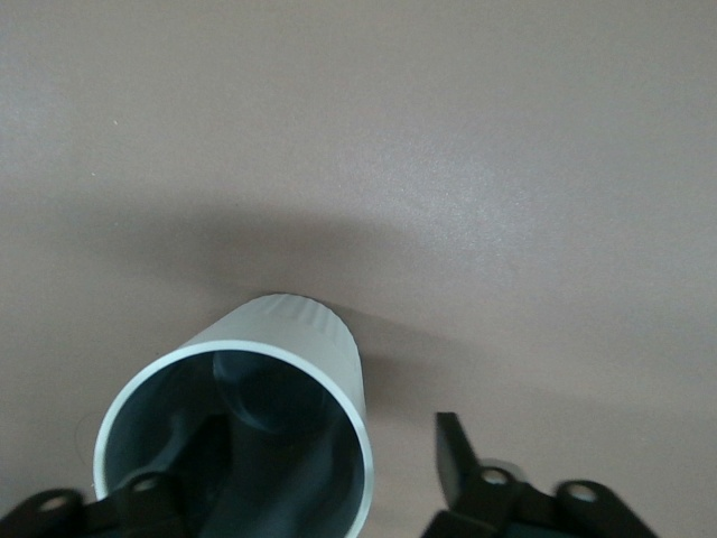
Quick one: depth of the spot at (x=392, y=95)?
Close to 20.5 cm.

Kindly provide the distance between the spot at (x=121, y=492) and the spot at (x=369, y=387).
Estimated: 13.3 cm.

Distance of the spot at (x=378, y=420) from camera < 30 cm?
Yep

Does the camera see the spot at (x=560, y=318) from a shorter distance than the spot at (x=121, y=492)?
Nope

